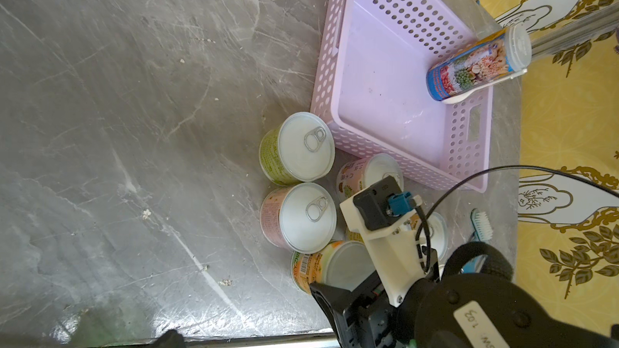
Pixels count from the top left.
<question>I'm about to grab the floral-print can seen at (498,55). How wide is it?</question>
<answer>Approximately 6.7 cm.</answer>
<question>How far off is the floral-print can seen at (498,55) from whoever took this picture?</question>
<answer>Approximately 40.7 cm.</answer>
